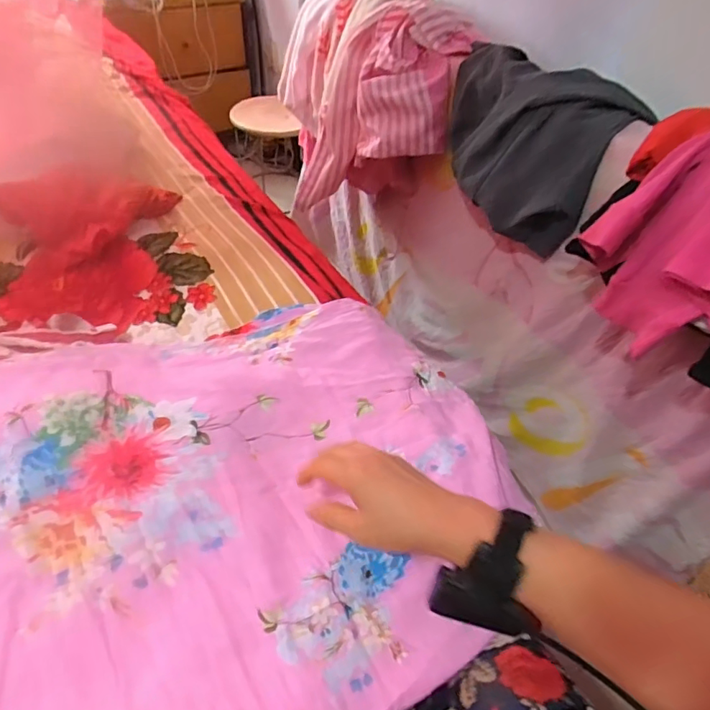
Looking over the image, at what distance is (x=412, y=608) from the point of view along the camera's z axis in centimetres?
45.5

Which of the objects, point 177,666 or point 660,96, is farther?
point 660,96

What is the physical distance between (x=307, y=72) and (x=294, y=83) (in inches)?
2.35

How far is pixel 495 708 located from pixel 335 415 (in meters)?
0.296

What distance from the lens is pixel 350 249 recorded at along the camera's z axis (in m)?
1.272

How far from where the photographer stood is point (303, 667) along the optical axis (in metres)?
0.414

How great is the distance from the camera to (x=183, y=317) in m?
0.634

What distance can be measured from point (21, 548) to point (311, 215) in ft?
3.509

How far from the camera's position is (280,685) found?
40.6cm

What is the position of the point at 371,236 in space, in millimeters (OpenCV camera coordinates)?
(36, -267, 1160)

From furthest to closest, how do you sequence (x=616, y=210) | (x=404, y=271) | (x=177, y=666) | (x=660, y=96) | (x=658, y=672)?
(x=404, y=271) → (x=660, y=96) → (x=616, y=210) → (x=177, y=666) → (x=658, y=672)

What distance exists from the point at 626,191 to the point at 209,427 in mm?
512

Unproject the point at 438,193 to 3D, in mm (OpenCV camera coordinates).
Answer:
(148, -285, 912)

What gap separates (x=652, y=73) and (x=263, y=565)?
2.773ft

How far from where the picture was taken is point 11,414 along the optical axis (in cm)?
46.1

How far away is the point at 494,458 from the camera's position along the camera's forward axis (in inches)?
21.56

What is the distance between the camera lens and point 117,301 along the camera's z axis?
64.1 centimetres

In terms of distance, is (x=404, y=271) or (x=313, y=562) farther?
(x=404, y=271)

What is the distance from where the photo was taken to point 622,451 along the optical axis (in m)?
0.796

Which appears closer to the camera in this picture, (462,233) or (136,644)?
(136,644)

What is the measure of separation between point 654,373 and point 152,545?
64.4 centimetres

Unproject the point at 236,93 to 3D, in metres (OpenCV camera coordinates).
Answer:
(-0.392, -0.867, 1.713)

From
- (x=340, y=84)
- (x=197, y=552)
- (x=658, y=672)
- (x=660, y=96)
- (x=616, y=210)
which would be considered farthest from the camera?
(x=340, y=84)
